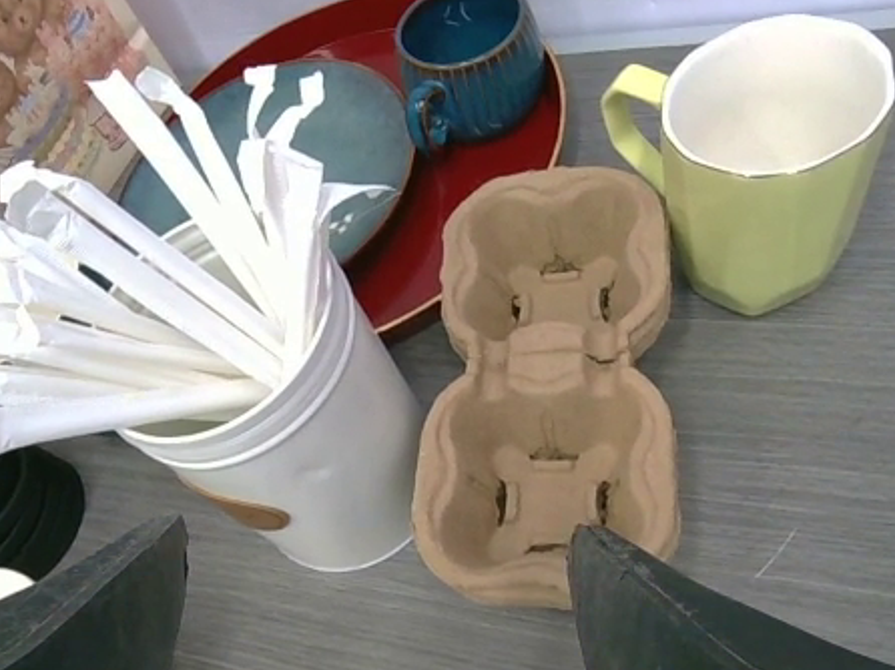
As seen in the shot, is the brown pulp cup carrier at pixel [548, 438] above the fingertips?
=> Yes.
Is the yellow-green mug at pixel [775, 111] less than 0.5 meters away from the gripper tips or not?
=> Yes
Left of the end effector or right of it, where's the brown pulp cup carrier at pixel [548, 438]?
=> That's right.
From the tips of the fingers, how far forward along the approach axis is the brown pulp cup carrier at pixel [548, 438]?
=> It's 15.1 centimeters.
